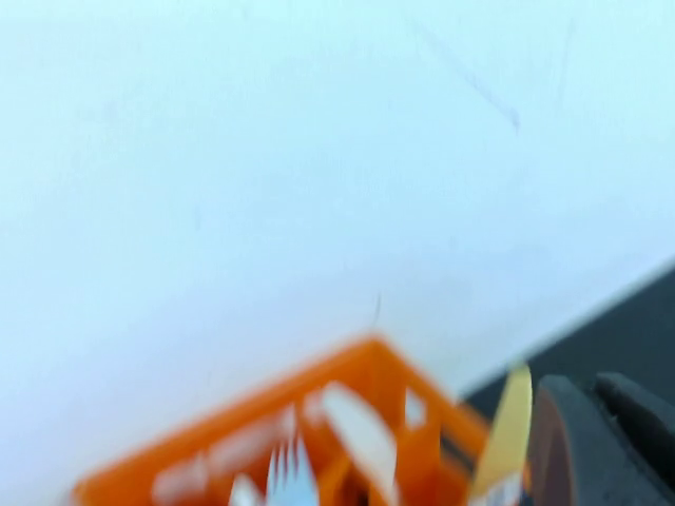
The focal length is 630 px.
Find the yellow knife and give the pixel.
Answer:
(508, 430)

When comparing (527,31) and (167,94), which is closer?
(167,94)

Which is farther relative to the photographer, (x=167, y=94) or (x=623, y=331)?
(x=623, y=331)

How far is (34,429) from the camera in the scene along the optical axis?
1.037 ft

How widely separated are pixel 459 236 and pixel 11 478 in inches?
12.05

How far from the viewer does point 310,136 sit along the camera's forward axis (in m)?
0.33

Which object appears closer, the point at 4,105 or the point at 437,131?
the point at 4,105

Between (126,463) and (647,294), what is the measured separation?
493mm

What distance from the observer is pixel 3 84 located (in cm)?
23.7

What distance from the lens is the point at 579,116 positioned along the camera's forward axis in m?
0.46

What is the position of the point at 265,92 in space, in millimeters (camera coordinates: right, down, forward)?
(-35, -78, 302)

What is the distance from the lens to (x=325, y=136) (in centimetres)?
33.5

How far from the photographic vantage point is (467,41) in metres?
0.36

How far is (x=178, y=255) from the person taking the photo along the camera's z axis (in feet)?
1.04

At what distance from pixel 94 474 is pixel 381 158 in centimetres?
23.8

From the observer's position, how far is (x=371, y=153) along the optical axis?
0.36 metres

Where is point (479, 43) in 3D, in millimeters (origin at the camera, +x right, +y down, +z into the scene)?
(81, -122, 367)

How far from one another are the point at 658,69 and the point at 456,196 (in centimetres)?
20.5
